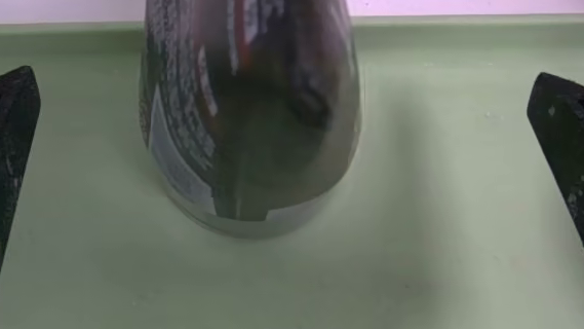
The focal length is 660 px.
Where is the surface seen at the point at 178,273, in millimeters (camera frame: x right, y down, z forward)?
(-29, 27, 165)

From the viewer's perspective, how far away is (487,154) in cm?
17.9

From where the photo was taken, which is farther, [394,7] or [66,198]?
[394,7]

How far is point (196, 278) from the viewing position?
0.165m

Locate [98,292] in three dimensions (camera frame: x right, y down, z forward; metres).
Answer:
(-0.048, 0.031, 0.163)

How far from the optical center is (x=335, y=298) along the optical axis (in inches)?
6.51

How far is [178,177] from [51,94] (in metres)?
0.080

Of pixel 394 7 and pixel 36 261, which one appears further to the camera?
pixel 394 7

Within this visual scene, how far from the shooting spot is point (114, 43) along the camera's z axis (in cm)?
18.1

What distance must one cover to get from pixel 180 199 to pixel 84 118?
1.42 inches

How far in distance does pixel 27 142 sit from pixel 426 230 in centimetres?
10.2

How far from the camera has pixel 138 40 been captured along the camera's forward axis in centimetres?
18.1

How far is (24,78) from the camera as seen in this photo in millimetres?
111

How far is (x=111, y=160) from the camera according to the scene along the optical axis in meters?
0.174

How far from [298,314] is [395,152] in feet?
0.161

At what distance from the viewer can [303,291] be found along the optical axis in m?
0.166
